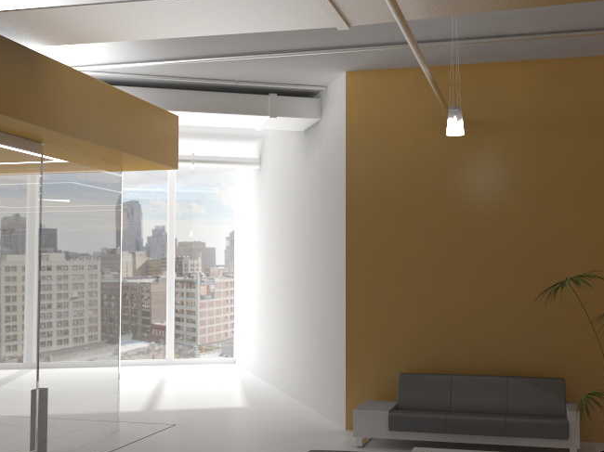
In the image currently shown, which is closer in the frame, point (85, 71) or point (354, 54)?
point (354, 54)

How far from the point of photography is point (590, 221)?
9559 mm

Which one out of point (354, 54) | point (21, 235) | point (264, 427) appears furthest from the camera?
point (264, 427)

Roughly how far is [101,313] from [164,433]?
1642mm

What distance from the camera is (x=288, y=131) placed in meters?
13.5

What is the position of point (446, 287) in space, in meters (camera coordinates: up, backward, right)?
(-0.74, -9.96, 1.75)

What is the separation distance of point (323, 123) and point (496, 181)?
2.70m

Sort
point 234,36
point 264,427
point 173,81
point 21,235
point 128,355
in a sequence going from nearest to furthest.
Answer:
point 21,235 < point 234,36 < point 264,427 < point 173,81 < point 128,355

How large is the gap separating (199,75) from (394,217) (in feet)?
10.3

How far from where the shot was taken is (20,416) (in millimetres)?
8216

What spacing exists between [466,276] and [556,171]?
1624 mm

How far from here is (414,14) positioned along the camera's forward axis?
6688mm

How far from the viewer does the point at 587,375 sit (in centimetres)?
946

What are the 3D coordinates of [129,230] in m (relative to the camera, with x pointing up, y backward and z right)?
(-0.10, -17.61, -3.67)

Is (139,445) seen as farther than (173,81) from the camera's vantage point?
No

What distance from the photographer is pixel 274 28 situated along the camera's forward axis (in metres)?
7.06

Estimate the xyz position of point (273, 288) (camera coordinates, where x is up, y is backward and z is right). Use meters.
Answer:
(-1.09, -14.36, -0.49)

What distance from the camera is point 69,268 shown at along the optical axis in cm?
910

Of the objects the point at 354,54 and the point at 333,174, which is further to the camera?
the point at 333,174

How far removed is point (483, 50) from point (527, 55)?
585 mm

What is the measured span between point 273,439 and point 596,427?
147 inches

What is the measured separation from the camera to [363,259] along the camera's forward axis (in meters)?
10.3

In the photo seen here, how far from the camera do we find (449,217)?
10.0m
